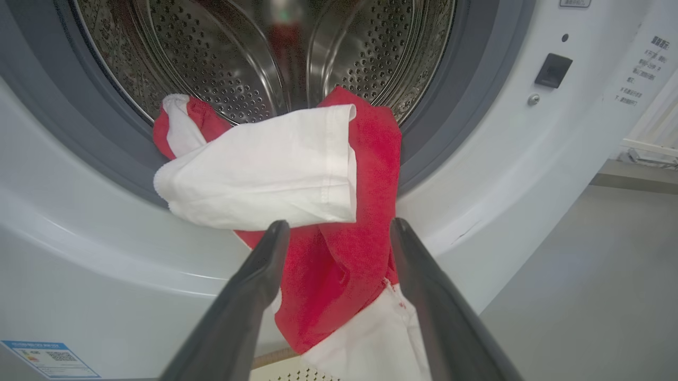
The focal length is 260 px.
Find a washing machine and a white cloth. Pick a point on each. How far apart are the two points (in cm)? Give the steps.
Washing machine: at (519, 82), depth: about 18.6 cm
White cloth: at (271, 173), depth: about 17.4 cm
Gap in the image plane: about 19.3 cm
Depth gap = 18.6 - 17.4 = 1.2 cm
Total distance = sqrt(gap in the image plane^2 + depth gap^2) = sqrt(19.3^2 + 1.2^2) = 19.3 cm
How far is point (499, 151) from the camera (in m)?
0.219
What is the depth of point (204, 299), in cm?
25.0
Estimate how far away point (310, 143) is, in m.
0.187
